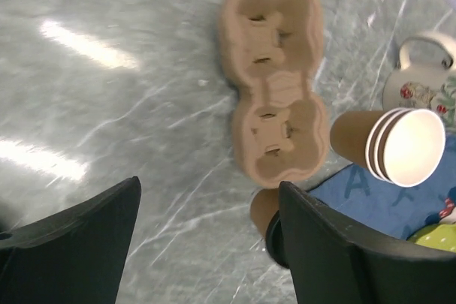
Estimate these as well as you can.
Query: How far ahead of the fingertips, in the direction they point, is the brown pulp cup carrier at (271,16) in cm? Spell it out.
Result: twenty-five centimetres
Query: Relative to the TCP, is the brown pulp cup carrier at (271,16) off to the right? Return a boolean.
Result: true
